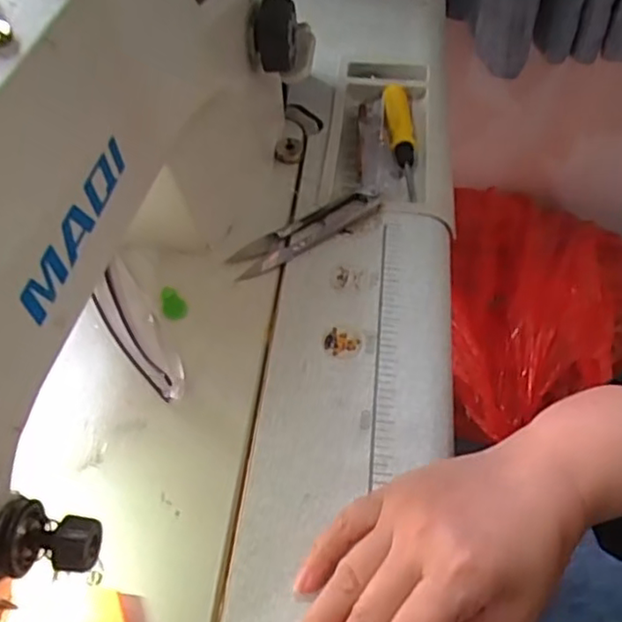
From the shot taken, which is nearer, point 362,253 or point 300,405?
point 300,405

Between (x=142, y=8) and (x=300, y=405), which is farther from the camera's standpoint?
(x=300, y=405)

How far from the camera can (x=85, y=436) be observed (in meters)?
0.358

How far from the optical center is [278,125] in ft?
1.642

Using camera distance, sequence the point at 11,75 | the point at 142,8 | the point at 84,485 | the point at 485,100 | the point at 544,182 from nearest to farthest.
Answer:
the point at 11,75 < the point at 142,8 < the point at 84,485 < the point at 485,100 < the point at 544,182

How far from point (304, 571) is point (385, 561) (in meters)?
0.045

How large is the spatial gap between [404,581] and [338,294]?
0.190m

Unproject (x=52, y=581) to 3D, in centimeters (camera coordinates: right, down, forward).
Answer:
(-12.8, 13.4, 31.5)

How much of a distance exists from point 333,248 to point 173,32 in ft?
0.589

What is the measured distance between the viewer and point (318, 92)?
53.8 cm

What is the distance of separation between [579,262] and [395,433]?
2.376 ft

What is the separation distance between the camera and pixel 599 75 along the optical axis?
3.015ft

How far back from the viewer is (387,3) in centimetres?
62.1

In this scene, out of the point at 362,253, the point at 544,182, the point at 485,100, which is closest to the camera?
the point at 362,253

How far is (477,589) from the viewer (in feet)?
0.852

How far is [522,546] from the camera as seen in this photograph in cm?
27.4

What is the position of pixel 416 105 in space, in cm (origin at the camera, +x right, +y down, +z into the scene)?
(8.9, -17.3, 53.6)

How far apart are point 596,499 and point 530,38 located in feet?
2.087

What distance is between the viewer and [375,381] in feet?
1.221

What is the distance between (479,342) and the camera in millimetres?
899

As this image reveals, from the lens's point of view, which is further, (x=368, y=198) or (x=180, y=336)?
(x=368, y=198)

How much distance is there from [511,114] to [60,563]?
985mm

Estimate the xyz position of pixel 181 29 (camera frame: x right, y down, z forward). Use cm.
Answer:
(-6.2, -13.4, 30.3)
